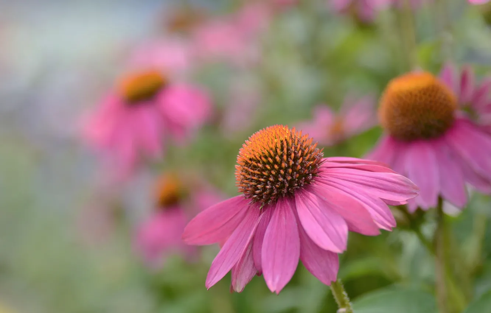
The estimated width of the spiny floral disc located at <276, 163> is 3.6 cm.
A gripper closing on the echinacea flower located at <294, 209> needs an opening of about 8.2 cm.
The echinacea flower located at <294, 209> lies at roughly 25.6 cm from the camera.
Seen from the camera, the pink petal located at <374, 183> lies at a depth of 25.1 cm.
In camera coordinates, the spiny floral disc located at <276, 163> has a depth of 27.6 cm.
